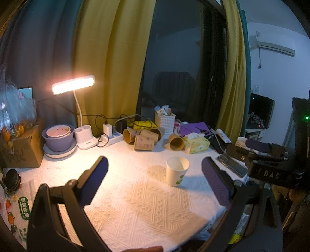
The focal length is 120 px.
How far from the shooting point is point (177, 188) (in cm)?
33.5

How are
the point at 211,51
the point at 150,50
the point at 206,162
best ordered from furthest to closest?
the point at 211,51 → the point at 150,50 → the point at 206,162

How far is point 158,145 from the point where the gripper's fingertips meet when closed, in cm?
46.1

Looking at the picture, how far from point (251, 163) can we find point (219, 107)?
46.38 inches

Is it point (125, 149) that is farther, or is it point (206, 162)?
point (125, 149)

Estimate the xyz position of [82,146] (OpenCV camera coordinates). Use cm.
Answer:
(-32.9, 9.4, 47.0)

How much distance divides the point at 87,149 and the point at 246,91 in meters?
1.425

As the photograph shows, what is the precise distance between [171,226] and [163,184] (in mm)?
156

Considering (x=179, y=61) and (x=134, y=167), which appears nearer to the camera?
(x=134, y=167)

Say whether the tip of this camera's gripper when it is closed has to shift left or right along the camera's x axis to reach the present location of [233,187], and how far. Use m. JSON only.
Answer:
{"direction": "right", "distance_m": 0.058}

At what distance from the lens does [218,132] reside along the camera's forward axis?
642 mm

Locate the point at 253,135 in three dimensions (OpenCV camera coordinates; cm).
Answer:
(118.3, 11.3, 103.7)

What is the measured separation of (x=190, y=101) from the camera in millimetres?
1210

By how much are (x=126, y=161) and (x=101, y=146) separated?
15.6 centimetres

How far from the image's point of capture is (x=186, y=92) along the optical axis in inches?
44.08

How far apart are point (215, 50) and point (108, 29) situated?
110.7 centimetres

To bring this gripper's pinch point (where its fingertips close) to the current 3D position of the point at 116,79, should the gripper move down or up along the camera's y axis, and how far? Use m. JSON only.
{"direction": "up", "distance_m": 0.253}

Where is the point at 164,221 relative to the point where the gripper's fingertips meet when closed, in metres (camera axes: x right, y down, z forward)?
(0.027, 0.203, 0.092)

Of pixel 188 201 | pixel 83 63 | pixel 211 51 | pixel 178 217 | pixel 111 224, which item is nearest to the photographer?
pixel 111 224

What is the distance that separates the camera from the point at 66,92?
405mm

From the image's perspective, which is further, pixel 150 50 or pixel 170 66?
pixel 170 66

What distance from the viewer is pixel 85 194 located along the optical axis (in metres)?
0.068

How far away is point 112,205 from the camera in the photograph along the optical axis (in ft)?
0.819

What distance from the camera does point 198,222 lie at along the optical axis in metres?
0.214

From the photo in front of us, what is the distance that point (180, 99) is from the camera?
109.7 centimetres

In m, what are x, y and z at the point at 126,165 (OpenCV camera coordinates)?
(-0.104, 0.150, 0.422)

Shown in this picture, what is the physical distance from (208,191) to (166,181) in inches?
5.82
